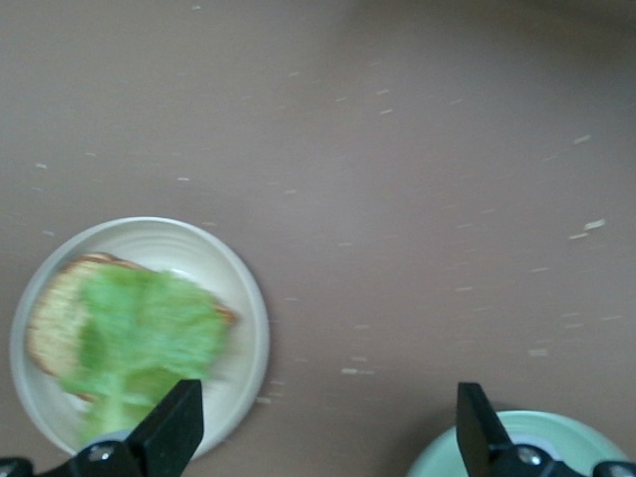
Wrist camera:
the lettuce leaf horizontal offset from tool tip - Left 6 inches.
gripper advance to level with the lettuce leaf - 7 inches.
